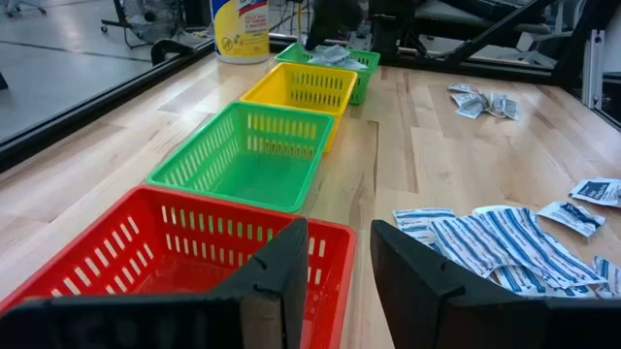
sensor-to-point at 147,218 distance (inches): 9.6
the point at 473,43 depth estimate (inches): 27.3
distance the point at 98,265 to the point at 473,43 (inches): 30.8
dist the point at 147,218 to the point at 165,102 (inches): 12.9
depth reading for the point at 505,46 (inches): 28.3
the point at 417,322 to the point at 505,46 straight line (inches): 33.2
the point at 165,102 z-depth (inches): 20.0
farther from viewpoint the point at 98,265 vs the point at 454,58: point at 454,58
